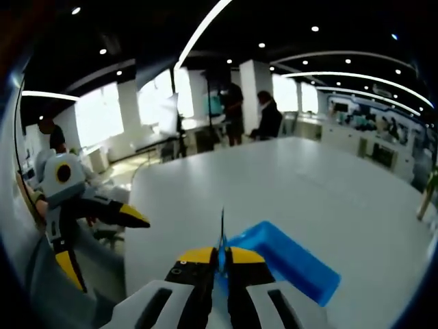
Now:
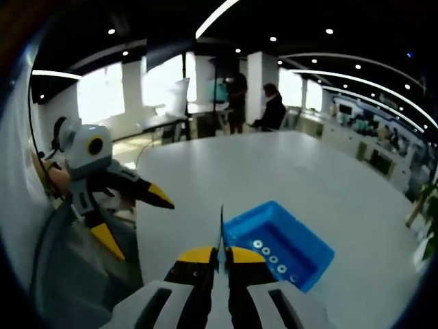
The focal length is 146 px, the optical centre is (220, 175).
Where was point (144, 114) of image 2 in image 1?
[142, 133]
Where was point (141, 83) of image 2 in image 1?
[137, 102]
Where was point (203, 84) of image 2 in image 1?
[199, 99]
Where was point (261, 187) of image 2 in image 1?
[256, 203]
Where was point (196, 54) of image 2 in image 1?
[189, 69]
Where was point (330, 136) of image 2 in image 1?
[329, 136]
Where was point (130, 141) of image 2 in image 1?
[131, 161]
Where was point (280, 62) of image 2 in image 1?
[272, 68]
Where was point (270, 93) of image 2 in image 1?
[264, 100]
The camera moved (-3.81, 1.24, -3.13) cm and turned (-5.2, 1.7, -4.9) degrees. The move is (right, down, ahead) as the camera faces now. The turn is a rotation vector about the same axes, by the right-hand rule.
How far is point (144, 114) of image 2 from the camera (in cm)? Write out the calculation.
Match in image 1: (142, 133)
Lens distortion: too large to triangulate
Depth by eye ≈ 352.7 cm
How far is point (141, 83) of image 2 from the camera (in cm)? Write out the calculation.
Match in image 1: (137, 102)
Lens distortion: too large to triangulate
Depth by eye ≈ 302.5 cm
